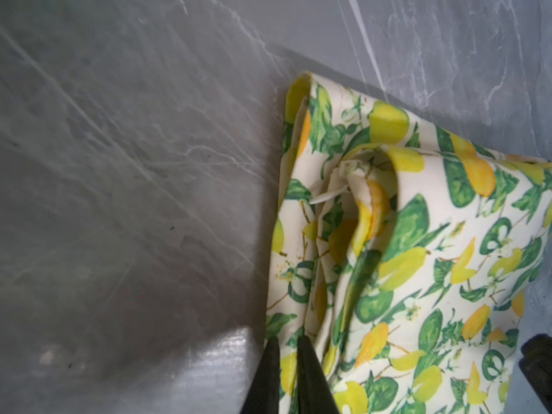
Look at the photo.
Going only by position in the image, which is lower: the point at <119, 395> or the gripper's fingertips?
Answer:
The point at <119, 395> is lower in the image.
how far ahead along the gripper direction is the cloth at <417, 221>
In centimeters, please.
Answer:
The cloth at <417, 221> is 1.0 cm ahead.
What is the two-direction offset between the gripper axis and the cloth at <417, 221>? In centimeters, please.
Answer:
Go 4.3 cm right and 4.8 cm up.
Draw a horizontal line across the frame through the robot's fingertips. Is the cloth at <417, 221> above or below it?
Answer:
In the frame, the cloth at <417, 221> is above the robot's fingertips.
